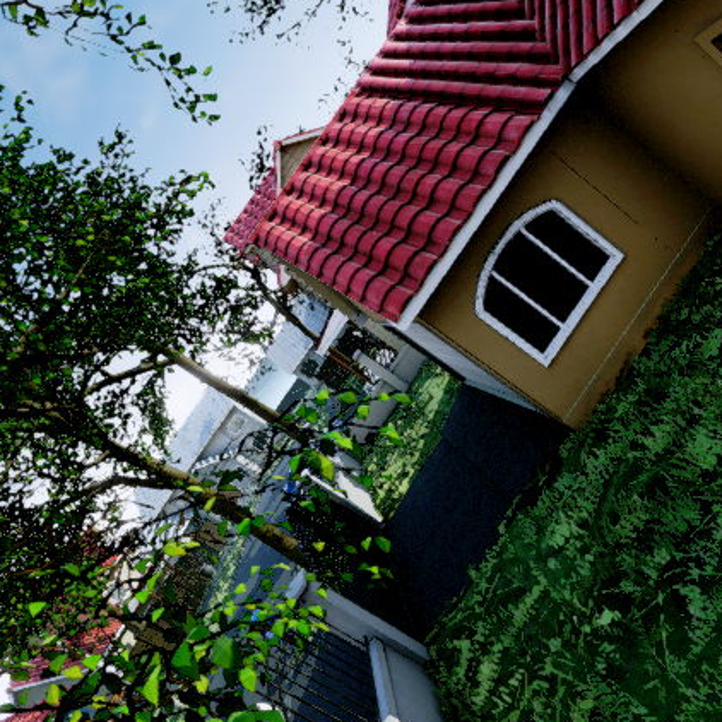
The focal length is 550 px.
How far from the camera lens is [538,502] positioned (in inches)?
300

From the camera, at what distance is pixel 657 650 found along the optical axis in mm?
4895

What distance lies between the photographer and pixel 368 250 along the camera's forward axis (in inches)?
312

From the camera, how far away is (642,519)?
5.79 m

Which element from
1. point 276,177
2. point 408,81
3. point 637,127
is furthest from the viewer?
point 276,177

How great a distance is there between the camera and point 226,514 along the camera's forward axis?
659 inches

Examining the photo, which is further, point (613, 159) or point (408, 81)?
point (408, 81)

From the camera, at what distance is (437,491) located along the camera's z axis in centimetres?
1178

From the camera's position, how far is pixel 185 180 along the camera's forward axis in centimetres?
1038

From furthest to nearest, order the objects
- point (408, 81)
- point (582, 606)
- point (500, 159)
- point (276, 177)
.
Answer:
point (276, 177) → point (408, 81) → point (500, 159) → point (582, 606)

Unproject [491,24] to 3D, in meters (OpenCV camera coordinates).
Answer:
(2.02, -5.12, 8.35)

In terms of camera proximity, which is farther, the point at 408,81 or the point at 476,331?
the point at 408,81

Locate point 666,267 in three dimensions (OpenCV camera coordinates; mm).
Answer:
(4567, -1386, 7886)

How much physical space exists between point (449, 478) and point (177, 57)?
8832mm

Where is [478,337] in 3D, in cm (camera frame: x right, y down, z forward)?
(170, -32, 773)

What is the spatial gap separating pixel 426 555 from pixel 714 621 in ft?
20.7

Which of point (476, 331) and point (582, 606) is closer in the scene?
point (582, 606)

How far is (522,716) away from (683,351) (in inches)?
191

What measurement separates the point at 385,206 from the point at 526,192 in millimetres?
2017

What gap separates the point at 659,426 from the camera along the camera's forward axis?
629 cm

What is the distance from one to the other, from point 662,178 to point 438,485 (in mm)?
7325

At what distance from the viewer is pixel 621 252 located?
25.7 feet

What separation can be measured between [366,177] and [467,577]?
656cm
